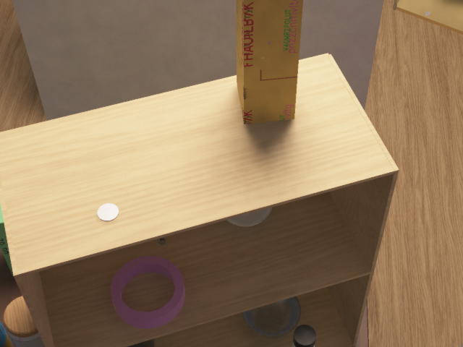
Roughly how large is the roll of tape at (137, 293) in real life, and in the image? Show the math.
Actual span ≈ 9.8 cm
Endpoints: (112, 299), (184, 285)
Span in the image = √((184 − 112)² + (299 − 285)²) = 73 px
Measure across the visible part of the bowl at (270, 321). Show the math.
Actual span ≈ 8.8 cm
Endpoints: (249, 328), (300, 312)
Span in the image = √((300 − 249)² + (328 − 312)²) = 53 px
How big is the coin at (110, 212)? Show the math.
Actual span ≈ 2.3 cm
Endpoints: (98, 212), (118, 212)
Span in the image = 118 − 98 = 20 px
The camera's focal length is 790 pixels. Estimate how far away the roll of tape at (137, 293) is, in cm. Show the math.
Distance = focal length × actual span / span in the image = 790 × 9.8 / 73 = 106.1 cm
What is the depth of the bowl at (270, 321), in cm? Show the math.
Distance = focal length × actual span / span in the image = 790 × 8.8 / 53 = 131.2 cm
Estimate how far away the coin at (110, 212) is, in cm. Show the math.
Distance = focal length × actual span / span in the image = 790 × 2.3 / 20 = 90.8 cm
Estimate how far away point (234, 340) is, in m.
1.294
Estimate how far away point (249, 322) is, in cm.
129.7
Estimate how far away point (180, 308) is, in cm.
107.2
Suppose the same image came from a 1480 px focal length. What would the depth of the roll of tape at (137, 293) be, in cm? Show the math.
Distance = focal length × actual span / span in the image = 1480 × 9.8 / 73 = 198.7 cm
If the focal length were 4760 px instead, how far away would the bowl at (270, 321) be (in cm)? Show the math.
Distance = focal length × actual span / span in the image = 4760 × 8.8 / 53 = 790.3 cm
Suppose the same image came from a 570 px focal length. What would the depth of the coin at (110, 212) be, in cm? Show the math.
Distance = focal length × actual span / span in the image = 570 × 2.3 / 20 = 65.5 cm
